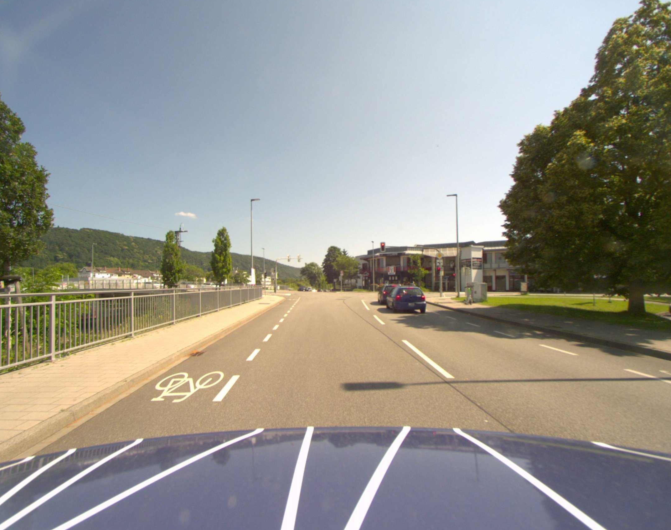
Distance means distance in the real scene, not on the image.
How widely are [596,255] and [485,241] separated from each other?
42.9 m

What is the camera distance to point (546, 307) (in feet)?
53.7

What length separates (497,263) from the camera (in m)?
51.0

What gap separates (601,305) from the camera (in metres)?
20.0

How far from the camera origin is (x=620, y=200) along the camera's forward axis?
14.9 metres

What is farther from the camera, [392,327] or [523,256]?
[523,256]

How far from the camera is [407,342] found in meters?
7.88

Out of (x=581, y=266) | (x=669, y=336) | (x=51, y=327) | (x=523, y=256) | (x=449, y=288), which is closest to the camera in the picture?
(x=51, y=327)

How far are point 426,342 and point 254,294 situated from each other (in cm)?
1883

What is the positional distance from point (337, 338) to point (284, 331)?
236 cm

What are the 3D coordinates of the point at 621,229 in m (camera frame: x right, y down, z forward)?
(9.86, -1.16, 10.98)

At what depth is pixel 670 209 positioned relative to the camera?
9311mm

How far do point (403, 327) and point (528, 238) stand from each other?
7217mm

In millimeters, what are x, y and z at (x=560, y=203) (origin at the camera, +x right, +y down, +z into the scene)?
(7769, -2090, 10873)

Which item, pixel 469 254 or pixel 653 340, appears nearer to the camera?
pixel 653 340

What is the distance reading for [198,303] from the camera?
476 inches

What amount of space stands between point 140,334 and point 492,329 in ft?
38.1

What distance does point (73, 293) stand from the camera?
6.83 meters

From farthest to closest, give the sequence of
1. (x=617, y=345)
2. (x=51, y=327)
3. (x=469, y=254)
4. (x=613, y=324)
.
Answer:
1. (x=469, y=254)
2. (x=613, y=324)
3. (x=617, y=345)
4. (x=51, y=327)

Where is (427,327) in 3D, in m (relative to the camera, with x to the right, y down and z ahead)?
(3.27, 2.29, 10.50)

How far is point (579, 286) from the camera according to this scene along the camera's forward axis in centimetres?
1383

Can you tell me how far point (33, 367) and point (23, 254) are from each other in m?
2.59
